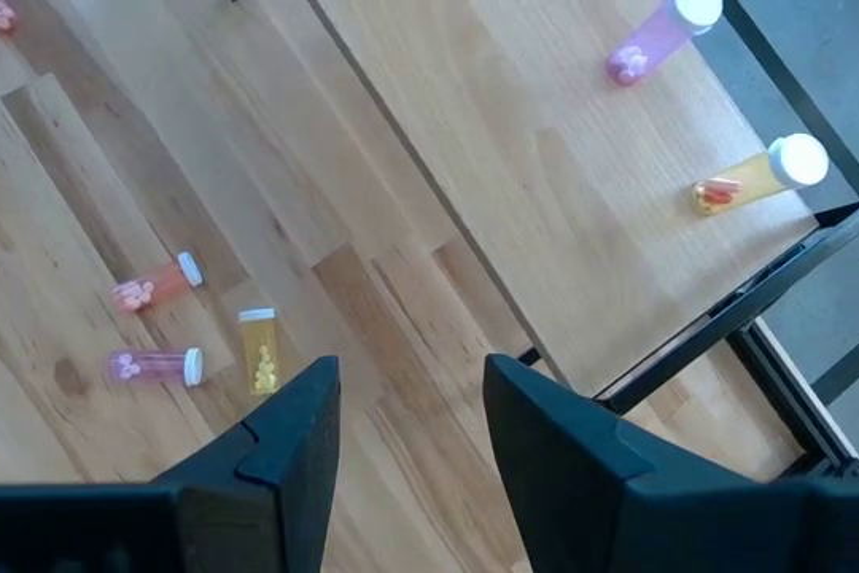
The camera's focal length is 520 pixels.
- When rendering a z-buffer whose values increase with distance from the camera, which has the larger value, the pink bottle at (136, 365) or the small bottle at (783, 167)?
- The pink bottle
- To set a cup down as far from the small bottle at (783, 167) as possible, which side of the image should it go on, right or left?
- Left
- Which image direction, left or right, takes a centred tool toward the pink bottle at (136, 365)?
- Left
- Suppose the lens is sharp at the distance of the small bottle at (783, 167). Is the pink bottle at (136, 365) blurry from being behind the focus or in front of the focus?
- Behind the focus
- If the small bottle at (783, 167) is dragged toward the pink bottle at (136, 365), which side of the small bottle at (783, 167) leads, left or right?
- Left
